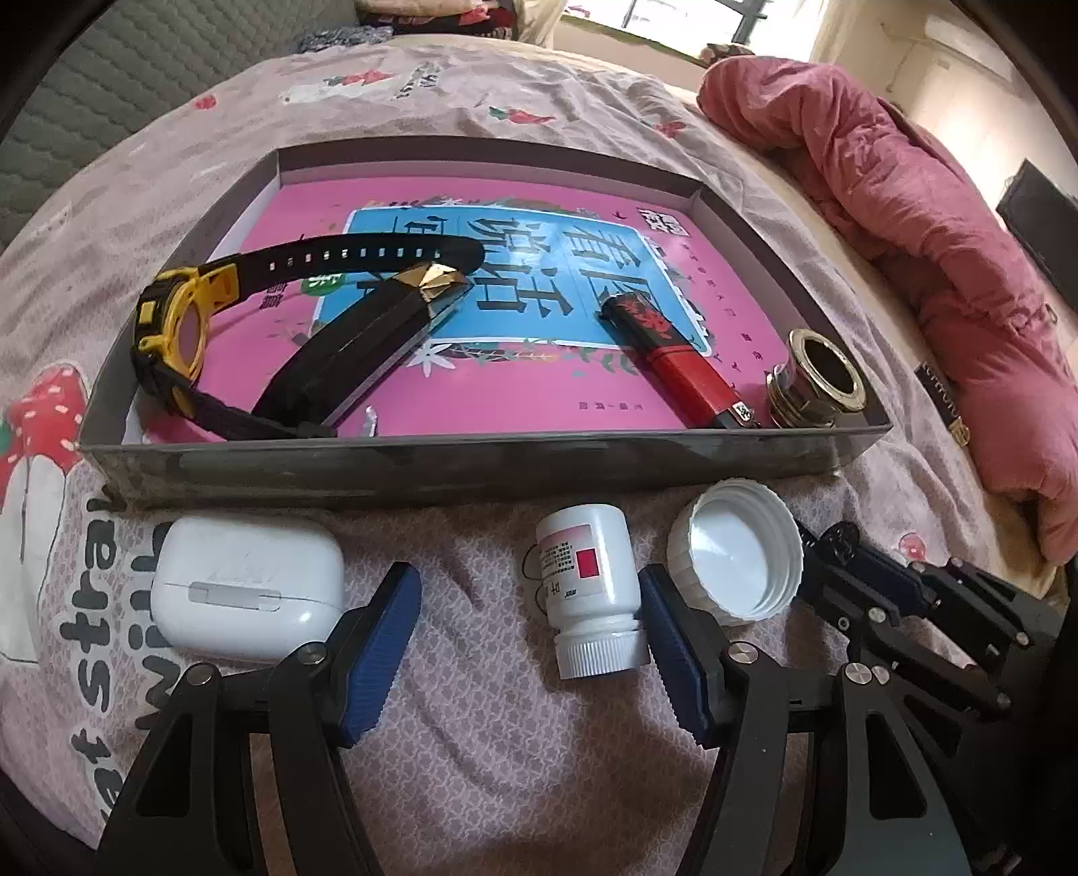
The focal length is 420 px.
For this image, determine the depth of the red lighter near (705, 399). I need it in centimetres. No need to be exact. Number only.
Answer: 14
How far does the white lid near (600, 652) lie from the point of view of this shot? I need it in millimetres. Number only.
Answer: 97
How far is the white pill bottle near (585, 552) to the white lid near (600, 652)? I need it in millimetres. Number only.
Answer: 27
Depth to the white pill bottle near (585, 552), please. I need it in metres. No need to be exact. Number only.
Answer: 0.11
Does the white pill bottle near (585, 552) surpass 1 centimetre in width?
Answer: Yes
